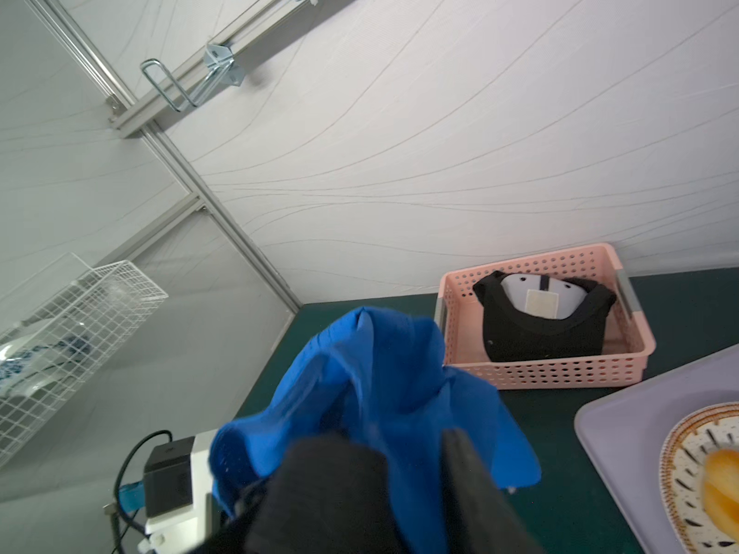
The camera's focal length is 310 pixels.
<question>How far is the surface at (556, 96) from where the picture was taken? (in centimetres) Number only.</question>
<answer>42.5</answer>
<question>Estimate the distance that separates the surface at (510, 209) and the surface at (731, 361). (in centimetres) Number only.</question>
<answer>35.6</answer>
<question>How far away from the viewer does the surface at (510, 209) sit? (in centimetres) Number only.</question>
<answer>56.1</answer>
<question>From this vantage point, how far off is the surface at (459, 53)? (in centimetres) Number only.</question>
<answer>43.2</answer>
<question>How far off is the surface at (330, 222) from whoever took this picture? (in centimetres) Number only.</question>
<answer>72.8</answer>
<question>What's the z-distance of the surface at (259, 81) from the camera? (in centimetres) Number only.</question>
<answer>56.2</answer>
